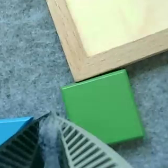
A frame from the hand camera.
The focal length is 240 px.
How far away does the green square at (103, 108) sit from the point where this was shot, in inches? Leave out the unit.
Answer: 4.7
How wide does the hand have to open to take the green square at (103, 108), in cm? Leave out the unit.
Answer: 3.3
